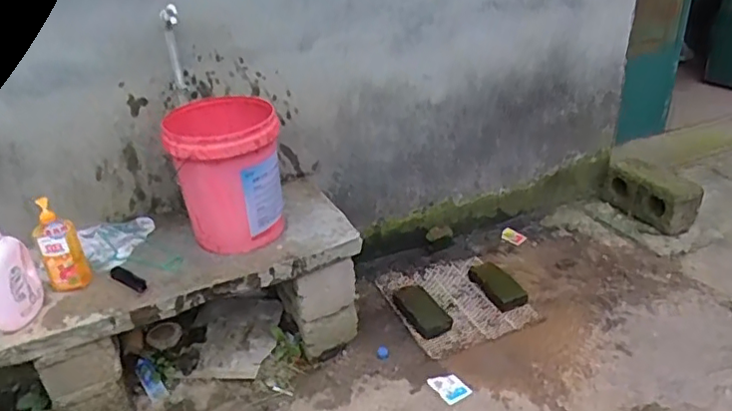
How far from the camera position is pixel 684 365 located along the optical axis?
173.8cm

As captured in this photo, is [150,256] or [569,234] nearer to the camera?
[150,256]

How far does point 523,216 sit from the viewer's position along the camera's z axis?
2519mm

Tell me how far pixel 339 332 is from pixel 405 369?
241mm

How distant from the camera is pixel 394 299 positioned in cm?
214.1

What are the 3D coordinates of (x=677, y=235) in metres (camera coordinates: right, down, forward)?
(1.214, 0.118, 2.295)

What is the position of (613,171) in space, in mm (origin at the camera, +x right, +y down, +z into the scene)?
(1037, -144, 2465)

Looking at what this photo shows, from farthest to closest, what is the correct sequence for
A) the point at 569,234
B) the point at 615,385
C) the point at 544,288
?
the point at 569,234
the point at 544,288
the point at 615,385

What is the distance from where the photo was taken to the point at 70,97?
1.704 meters

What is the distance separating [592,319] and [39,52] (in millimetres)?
1894

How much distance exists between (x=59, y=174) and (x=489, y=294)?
151.2cm

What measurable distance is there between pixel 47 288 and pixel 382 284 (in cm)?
113.1

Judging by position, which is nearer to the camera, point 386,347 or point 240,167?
point 240,167

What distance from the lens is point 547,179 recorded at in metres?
2.515

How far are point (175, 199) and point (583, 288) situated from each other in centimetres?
148.1

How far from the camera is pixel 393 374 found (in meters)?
1.869

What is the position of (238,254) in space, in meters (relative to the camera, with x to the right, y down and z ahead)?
(-0.367, 0.142, 1.701)

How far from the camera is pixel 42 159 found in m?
1.754

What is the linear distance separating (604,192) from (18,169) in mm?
2204

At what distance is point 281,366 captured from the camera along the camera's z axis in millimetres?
1888

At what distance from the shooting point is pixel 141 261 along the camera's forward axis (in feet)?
5.527

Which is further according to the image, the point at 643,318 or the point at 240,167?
the point at 643,318

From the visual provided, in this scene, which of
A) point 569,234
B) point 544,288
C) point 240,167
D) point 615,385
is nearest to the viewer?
point 240,167
